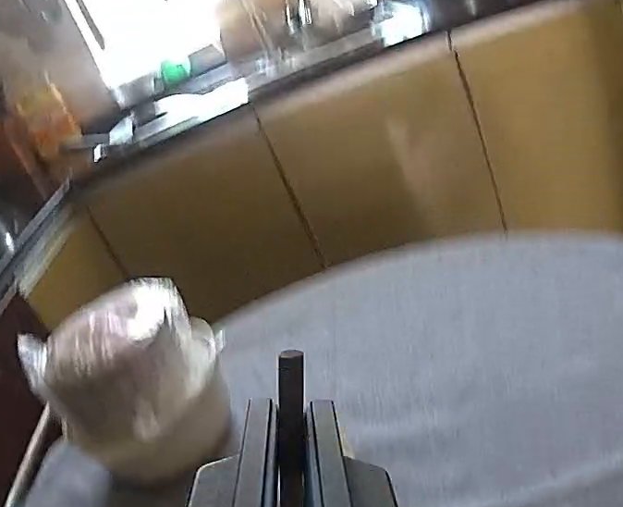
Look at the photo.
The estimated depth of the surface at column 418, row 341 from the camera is twenty-two inches.
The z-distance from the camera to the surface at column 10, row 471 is twenty-six inches.
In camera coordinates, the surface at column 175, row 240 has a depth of forty-eight inches.
